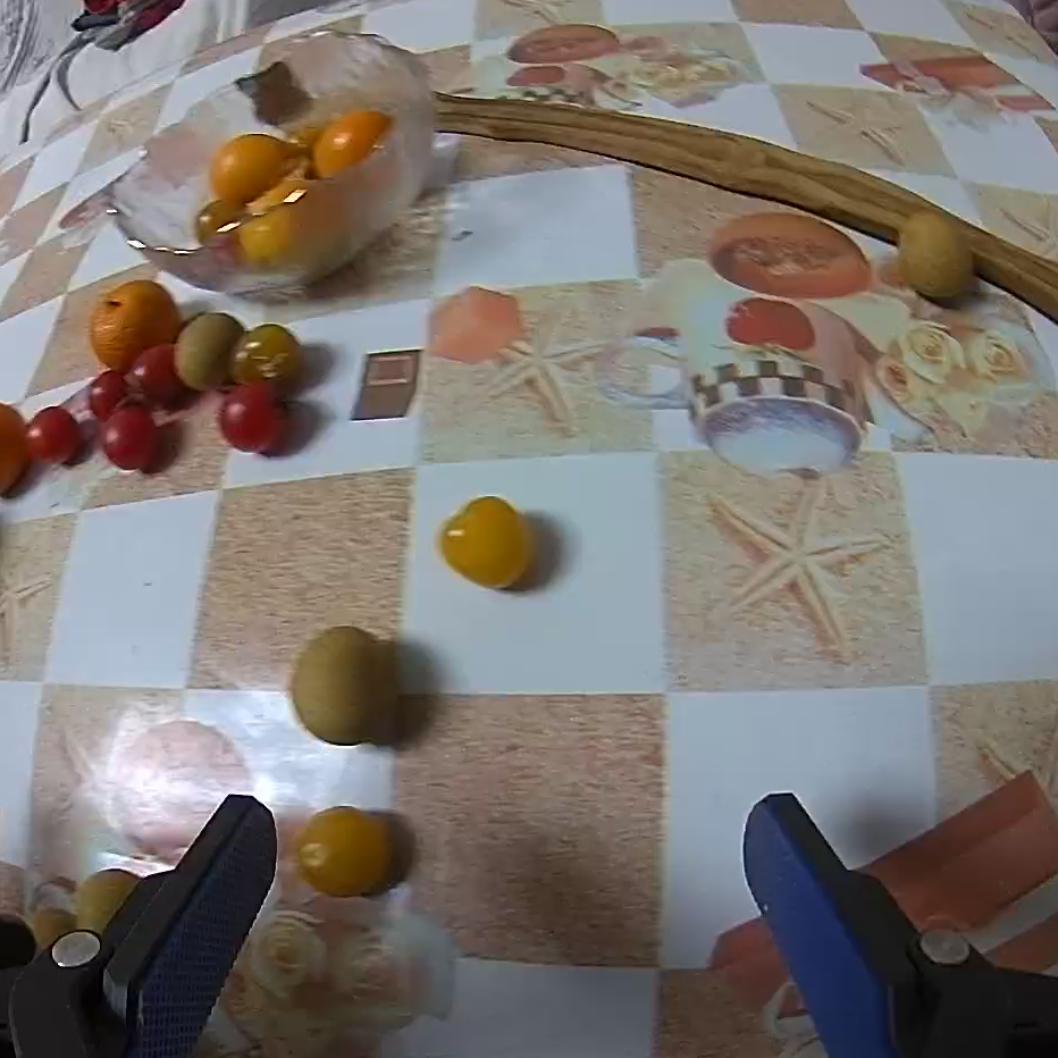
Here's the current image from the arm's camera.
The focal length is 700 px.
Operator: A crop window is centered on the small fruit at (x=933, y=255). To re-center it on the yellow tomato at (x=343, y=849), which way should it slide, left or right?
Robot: Left.
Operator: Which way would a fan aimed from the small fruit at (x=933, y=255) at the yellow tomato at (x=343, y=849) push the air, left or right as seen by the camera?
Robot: Left.
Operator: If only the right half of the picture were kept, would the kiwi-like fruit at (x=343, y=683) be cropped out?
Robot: Yes.
